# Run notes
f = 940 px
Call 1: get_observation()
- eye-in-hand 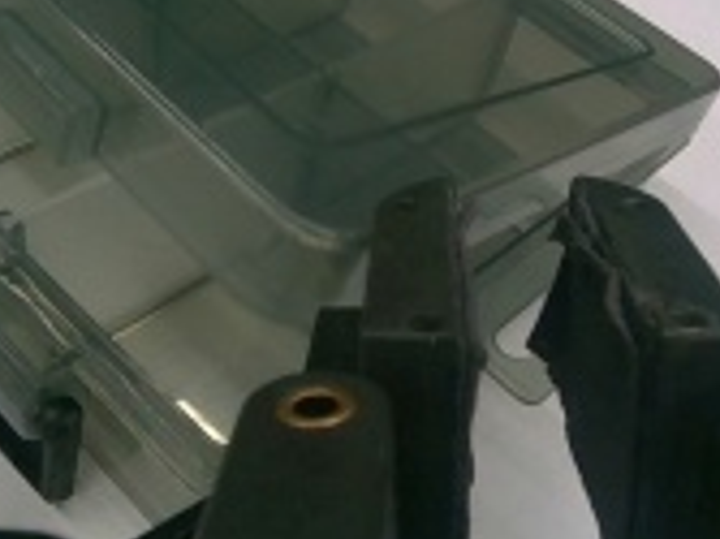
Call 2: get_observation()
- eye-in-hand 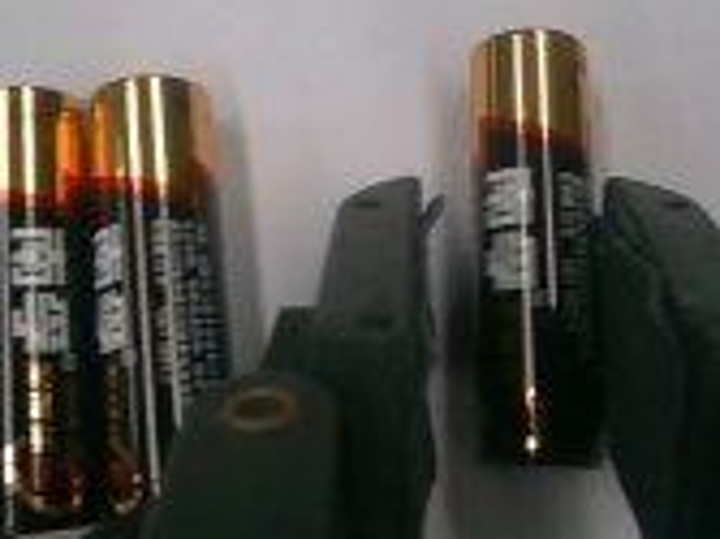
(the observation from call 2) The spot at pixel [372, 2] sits 122 millimeters from the camera.
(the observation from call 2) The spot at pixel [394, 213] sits 87 millimeters from the camera.
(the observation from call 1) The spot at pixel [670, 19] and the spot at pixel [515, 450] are 176 millimeters apart.
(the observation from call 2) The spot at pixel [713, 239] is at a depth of 79 millimeters.
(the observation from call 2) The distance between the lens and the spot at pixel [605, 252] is 86 millimeters.
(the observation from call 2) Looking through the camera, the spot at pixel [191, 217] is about 104 millimeters away.
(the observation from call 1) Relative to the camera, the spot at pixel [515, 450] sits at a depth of 179 millimeters.
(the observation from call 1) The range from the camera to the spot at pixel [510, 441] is 180 millimeters.
